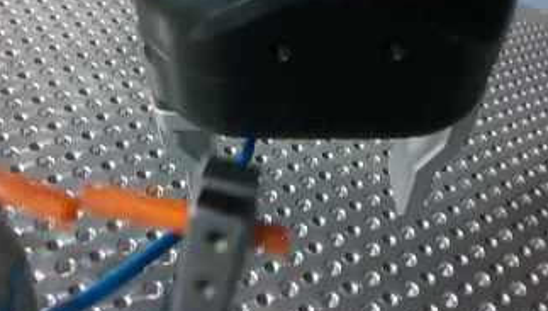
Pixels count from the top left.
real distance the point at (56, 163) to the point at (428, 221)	210 mm
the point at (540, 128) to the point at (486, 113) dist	44 mm
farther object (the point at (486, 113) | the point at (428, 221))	the point at (486, 113)
